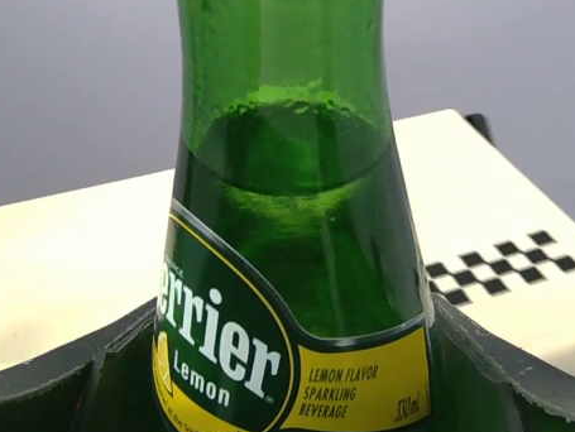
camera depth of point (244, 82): 2.7 inches
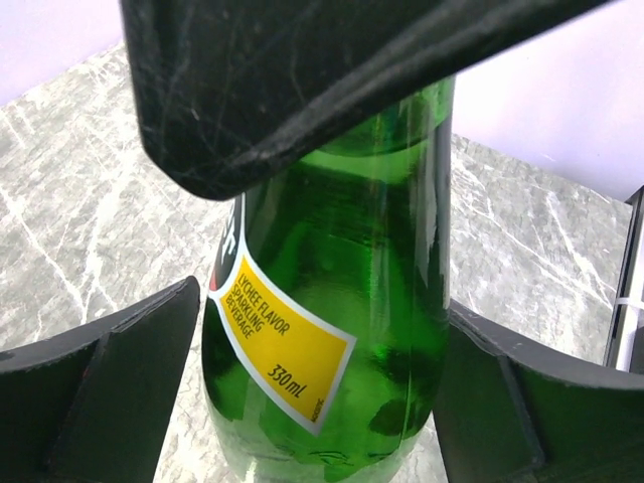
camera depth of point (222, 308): 3.2 inches
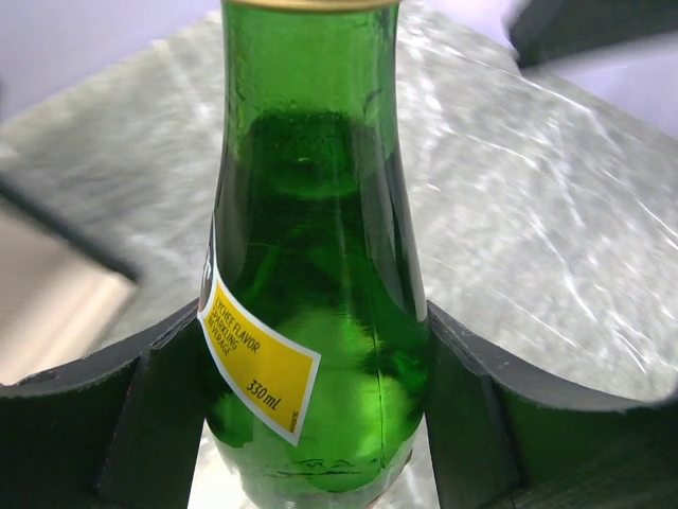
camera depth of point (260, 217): 3.0 inches
